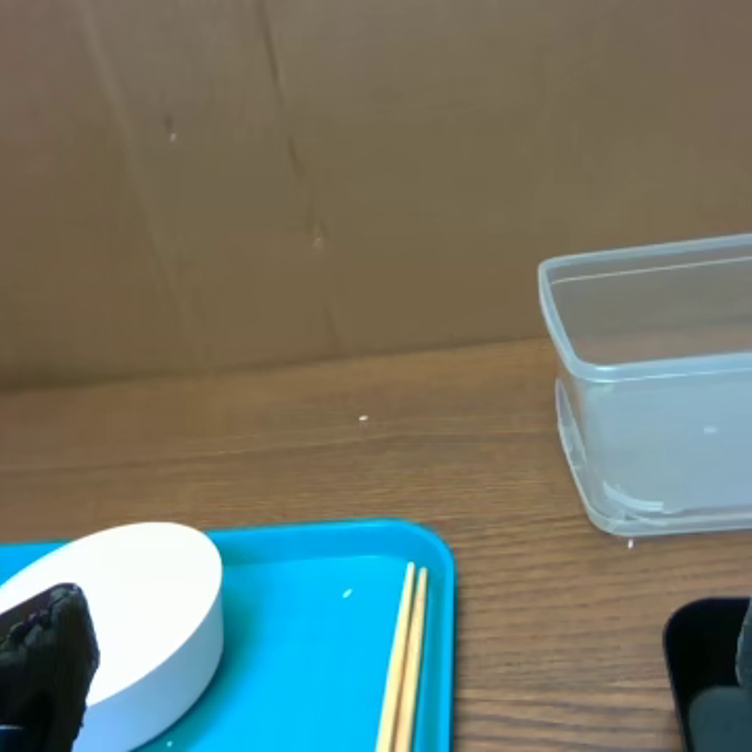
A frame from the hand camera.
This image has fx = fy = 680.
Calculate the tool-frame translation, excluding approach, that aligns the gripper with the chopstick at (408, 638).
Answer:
0.004 m to the left and 0.177 m down
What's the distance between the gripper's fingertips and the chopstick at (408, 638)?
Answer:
0.244 m
